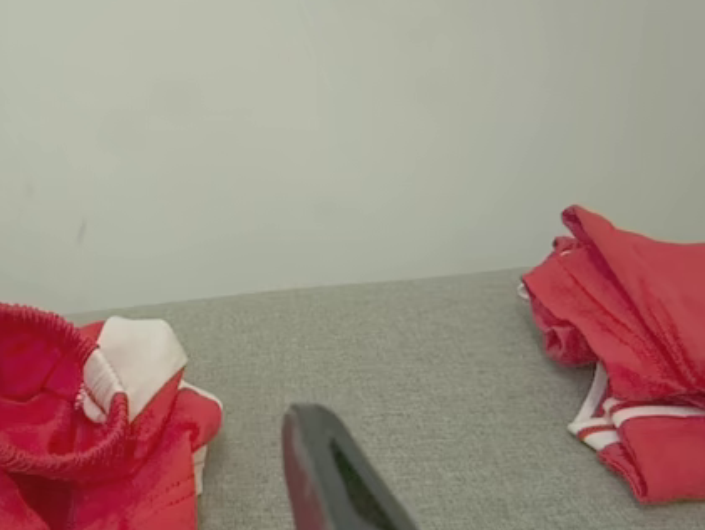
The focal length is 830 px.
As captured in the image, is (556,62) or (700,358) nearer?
(700,358)

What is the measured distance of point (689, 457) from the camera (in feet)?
0.94

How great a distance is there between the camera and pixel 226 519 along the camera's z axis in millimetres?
270

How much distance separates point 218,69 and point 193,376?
0.935 ft

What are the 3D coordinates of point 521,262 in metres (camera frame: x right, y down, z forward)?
(0.120, 0.000, 0.661)

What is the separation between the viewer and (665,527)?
276 millimetres

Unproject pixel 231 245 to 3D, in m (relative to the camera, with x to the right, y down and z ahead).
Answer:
(-0.091, -0.016, 0.626)

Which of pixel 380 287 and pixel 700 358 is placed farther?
pixel 380 287

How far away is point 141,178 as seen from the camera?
0.60 meters

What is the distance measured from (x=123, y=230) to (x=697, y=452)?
1.431ft

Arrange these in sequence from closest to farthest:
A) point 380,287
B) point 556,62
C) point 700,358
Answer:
point 700,358, point 380,287, point 556,62

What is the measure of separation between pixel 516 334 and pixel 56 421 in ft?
0.73

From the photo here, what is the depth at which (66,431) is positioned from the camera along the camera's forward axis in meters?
0.27

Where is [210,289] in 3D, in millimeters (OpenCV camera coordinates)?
(-109, 16, 634)

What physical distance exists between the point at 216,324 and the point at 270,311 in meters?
0.03

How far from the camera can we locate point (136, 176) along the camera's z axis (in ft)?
1.97

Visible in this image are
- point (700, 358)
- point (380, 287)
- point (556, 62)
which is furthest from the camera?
point (556, 62)

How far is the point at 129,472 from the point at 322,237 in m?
0.39

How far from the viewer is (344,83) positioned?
1.975ft

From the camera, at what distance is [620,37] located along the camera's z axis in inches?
24.38

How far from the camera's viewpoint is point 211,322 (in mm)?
431

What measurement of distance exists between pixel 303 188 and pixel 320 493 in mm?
536
